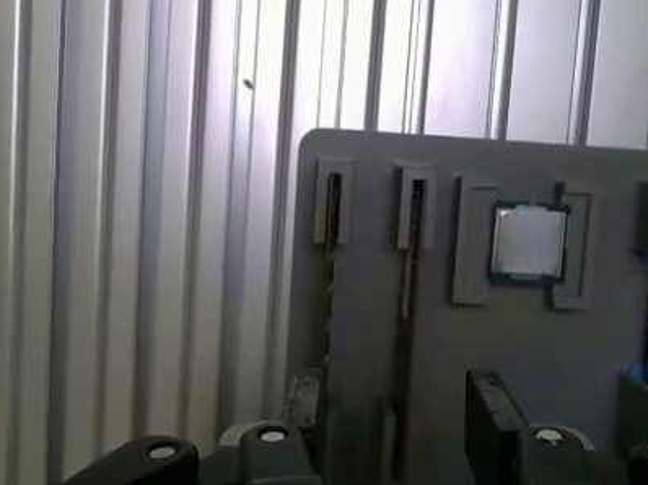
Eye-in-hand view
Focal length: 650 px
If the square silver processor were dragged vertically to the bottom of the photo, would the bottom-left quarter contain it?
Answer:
No
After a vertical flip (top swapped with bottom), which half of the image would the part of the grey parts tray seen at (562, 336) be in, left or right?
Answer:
Right
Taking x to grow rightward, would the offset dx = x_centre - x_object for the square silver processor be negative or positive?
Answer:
Negative
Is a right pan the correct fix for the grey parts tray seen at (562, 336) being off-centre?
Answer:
Yes
